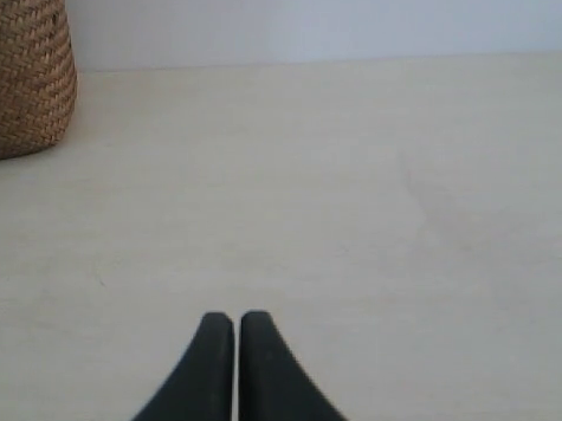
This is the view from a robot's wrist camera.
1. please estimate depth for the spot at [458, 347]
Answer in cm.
The estimated depth of the spot at [458, 347] from the camera is 33.7 centimeters.
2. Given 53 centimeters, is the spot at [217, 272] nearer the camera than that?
Yes
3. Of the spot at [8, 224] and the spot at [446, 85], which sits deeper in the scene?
Between the spot at [446, 85] and the spot at [8, 224], the one that lies farther from the camera is the spot at [446, 85].
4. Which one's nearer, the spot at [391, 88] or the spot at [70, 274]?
Between the spot at [391, 88] and the spot at [70, 274], the one more in the foreground is the spot at [70, 274].
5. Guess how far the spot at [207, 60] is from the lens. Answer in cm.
The range from the camera to the spot at [207, 60] is 66.4 centimeters.
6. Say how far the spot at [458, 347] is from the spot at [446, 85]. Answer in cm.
distance from the spot at [458, 347] to the spot at [446, 85] is roughly 34.9 centimeters
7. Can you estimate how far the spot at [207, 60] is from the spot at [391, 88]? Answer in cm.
The actual distance between the spot at [391, 88] and the spot at [207, 60] is close to 21.0 centimeters.
